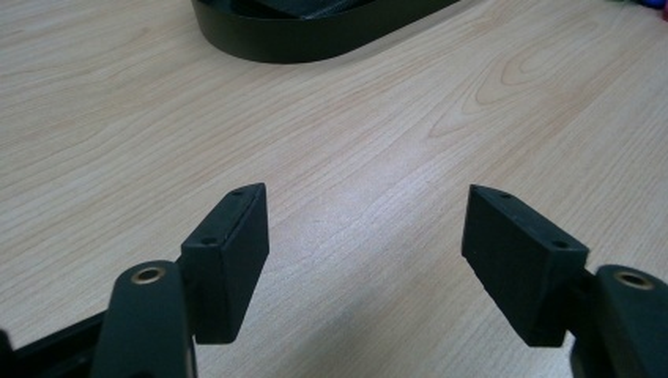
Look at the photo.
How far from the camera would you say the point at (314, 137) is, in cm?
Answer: 19.2 cm.
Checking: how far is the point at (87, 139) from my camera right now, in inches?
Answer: 7.5 in.
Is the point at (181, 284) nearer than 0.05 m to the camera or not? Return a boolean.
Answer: False
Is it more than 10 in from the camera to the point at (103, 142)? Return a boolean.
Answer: False
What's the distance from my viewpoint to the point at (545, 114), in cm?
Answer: 20.6 cm.
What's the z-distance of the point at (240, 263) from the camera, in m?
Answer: 0.079 m.
